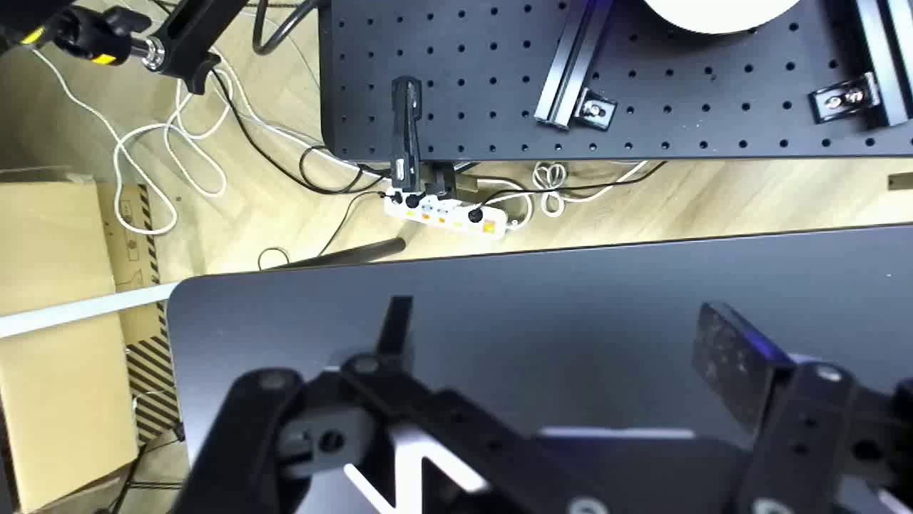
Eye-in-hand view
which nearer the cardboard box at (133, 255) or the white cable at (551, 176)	the white cable
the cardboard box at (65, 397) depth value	130.3 centimetres
